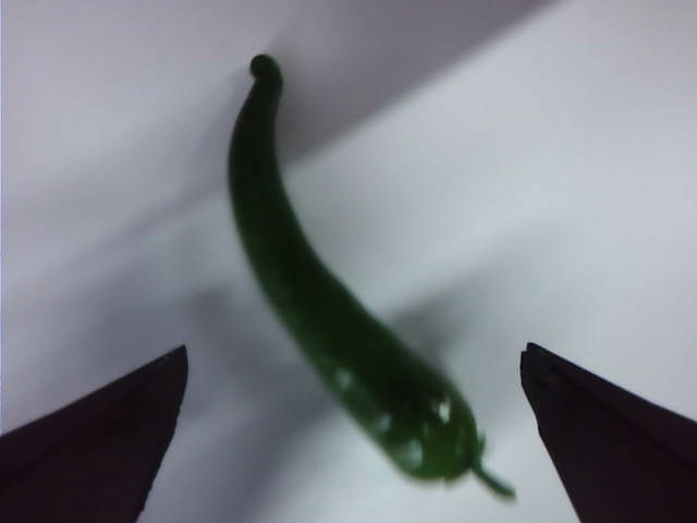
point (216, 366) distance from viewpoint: 7.4 inches
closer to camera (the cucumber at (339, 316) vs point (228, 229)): the cucumber at (339, 316)
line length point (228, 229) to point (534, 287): 5.0 inches
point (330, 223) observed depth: 7.8 inches
